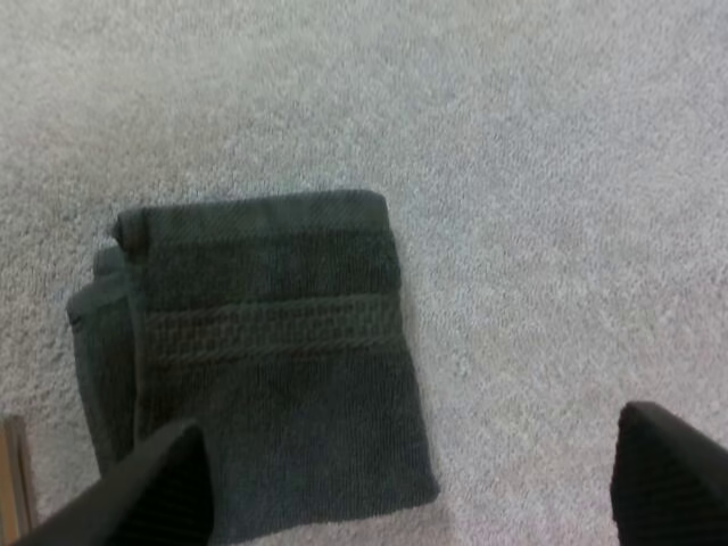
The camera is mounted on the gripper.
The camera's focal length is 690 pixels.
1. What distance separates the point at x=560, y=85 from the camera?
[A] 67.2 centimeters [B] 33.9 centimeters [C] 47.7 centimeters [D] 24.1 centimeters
[B]
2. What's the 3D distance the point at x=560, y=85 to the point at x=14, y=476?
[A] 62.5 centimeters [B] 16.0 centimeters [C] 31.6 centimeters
[C]
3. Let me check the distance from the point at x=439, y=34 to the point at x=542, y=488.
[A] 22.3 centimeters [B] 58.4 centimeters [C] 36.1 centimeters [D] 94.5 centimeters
[A]
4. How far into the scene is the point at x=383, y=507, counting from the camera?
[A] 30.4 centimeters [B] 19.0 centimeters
[A]
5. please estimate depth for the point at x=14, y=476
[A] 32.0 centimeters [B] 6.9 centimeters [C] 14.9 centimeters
[A]
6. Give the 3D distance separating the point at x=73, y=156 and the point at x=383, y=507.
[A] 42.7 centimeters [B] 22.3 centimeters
[B]
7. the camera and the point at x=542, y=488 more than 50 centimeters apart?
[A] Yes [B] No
[B]
